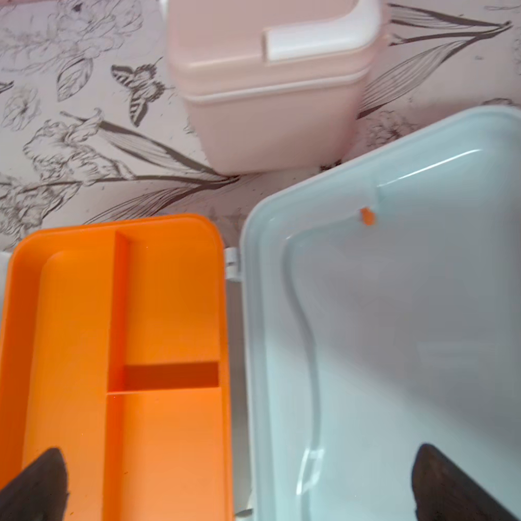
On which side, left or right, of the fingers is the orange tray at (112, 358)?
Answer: left
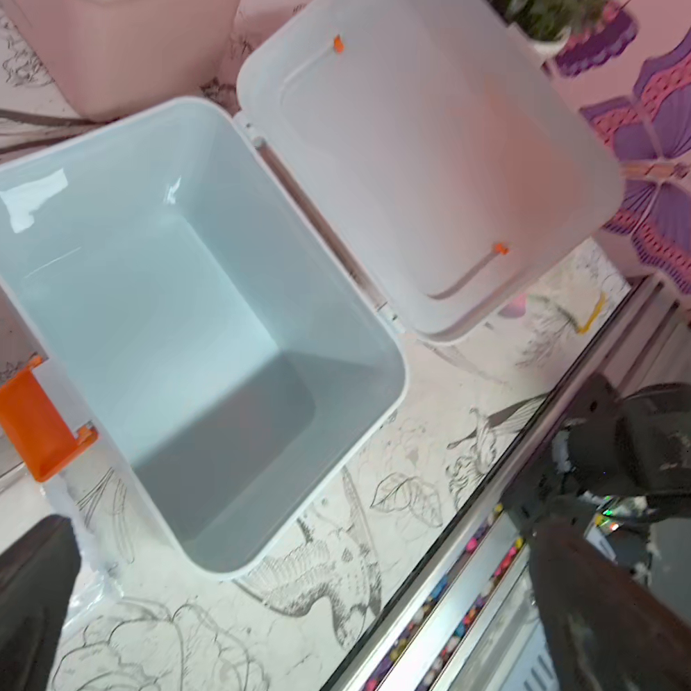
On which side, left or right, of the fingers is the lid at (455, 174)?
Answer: right
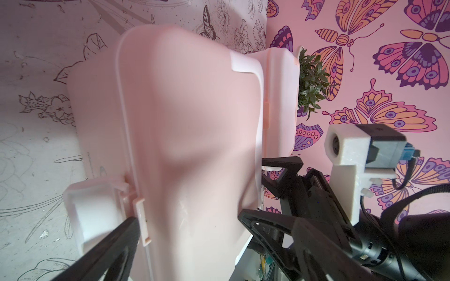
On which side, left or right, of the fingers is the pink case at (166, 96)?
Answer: left
